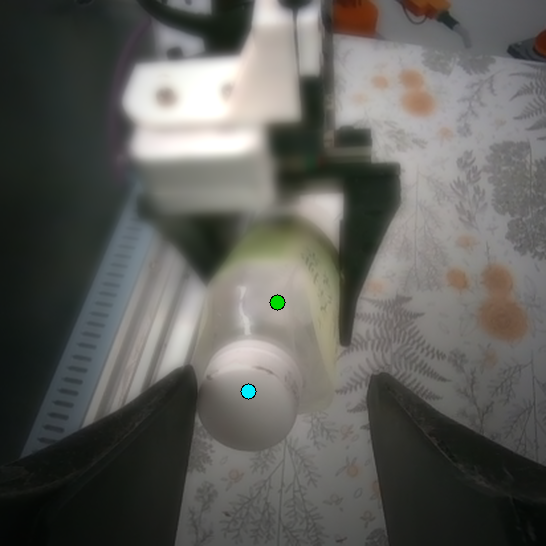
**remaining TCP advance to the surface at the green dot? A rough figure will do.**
4 centimeters

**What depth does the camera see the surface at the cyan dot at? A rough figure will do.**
15 centimeters

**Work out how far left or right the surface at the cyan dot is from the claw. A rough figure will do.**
1 centimeter left

